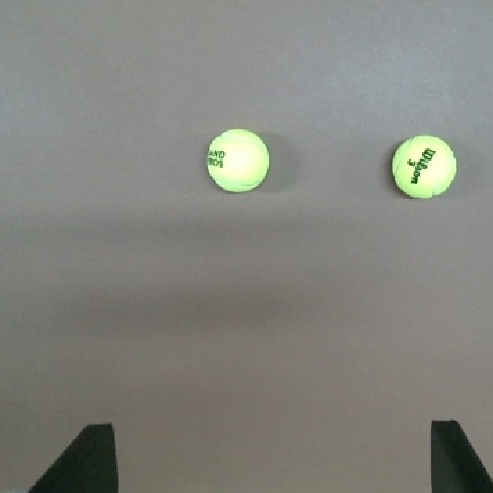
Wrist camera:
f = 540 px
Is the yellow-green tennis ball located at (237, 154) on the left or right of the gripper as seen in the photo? left
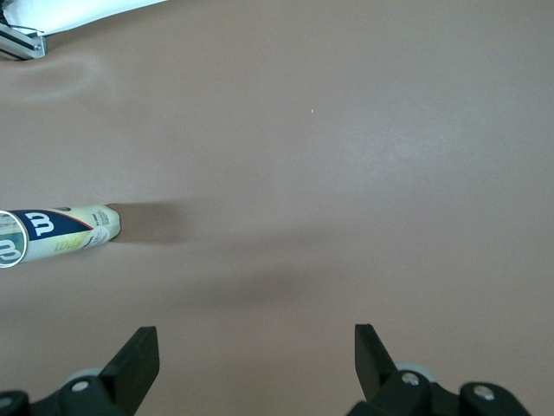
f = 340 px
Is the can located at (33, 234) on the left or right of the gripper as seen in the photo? left
